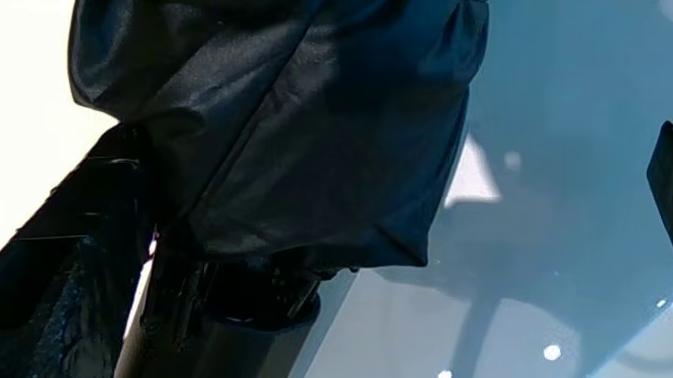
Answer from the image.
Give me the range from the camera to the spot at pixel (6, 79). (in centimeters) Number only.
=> 17.9
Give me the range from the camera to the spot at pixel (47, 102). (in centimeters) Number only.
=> 17.7
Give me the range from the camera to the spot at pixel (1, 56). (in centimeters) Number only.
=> 17.7
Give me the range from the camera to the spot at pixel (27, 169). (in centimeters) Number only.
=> 18.4
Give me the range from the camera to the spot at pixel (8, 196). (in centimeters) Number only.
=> 18.7
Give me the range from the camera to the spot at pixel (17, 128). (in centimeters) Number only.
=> 18.1
